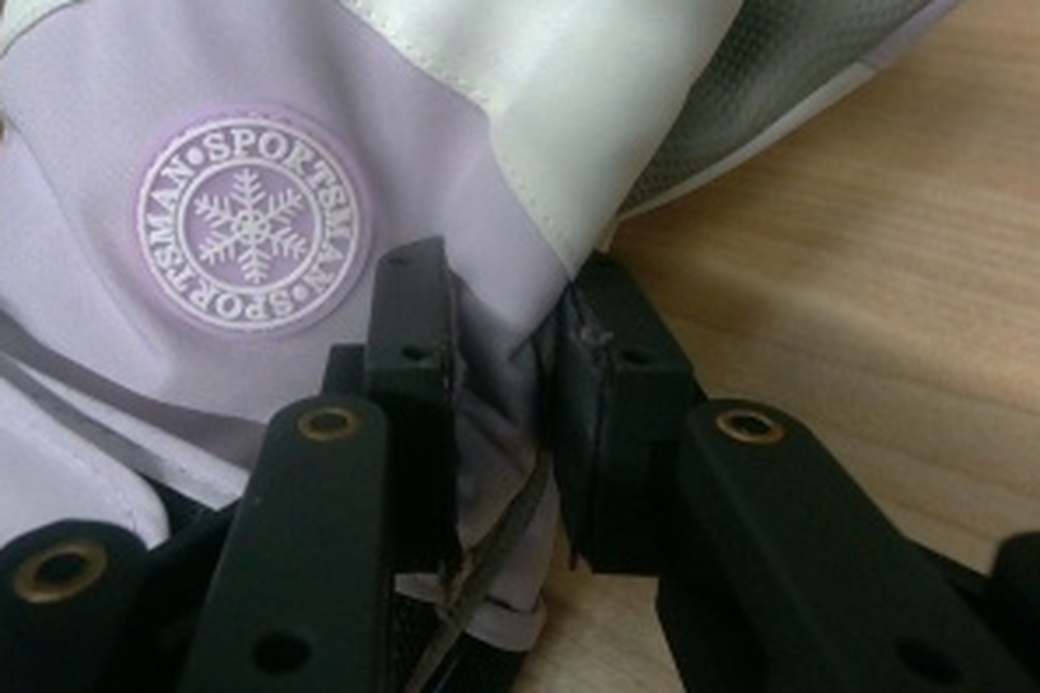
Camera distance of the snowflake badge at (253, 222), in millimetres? About 86 millimetres.
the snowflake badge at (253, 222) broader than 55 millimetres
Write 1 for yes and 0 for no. 0
